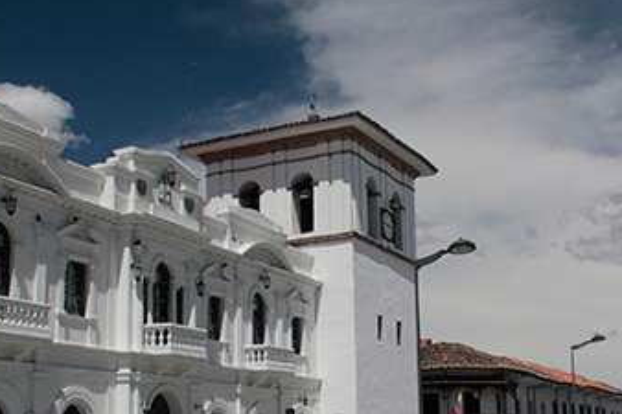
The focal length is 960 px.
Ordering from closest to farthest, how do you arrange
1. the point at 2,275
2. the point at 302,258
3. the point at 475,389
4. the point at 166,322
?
the point at 2,275, the point at 166,322, the point at 302,258, the point at 475,389

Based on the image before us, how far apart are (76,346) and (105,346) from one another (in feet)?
4.46

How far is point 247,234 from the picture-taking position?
3219 cm

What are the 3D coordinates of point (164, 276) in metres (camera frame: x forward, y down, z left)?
(27.19, 1.99, 4.16)

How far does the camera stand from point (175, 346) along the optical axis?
2535cm

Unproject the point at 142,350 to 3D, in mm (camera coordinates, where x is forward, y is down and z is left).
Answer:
(24978, 3762, 4410)

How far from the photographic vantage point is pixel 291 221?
36.4m

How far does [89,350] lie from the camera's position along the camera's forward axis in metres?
23.7

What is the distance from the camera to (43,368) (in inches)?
875

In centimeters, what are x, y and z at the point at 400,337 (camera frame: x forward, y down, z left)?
(3836, 526, -359)

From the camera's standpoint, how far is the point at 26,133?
75.2 ft

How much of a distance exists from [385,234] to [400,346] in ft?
14.9

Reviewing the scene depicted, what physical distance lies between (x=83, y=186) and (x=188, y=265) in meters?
4.52

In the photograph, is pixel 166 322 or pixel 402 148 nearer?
pixel 166 322

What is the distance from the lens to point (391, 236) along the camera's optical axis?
1534 inches

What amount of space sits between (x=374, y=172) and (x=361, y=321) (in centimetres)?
635

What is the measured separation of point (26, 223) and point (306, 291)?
14000 mm

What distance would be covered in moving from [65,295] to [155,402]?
15.2ft

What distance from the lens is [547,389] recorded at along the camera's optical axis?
190 feet

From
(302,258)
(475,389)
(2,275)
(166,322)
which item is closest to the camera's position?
(2,275)

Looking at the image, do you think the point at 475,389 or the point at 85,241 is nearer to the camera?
the point at 85,241

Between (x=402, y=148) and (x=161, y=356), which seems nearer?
(x=161, y=356)

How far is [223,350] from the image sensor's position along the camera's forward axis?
96.9 ft
